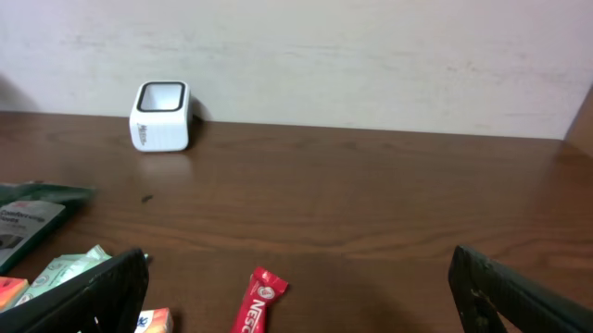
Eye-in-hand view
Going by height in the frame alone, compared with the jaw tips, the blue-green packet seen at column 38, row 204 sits higher.
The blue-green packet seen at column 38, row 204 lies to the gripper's left.
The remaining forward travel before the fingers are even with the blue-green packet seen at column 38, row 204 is 22.3 centimeters.
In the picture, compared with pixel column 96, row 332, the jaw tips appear higher.
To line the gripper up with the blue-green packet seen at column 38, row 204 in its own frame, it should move 30.0 centimeters left and 11.5 centimeters down.
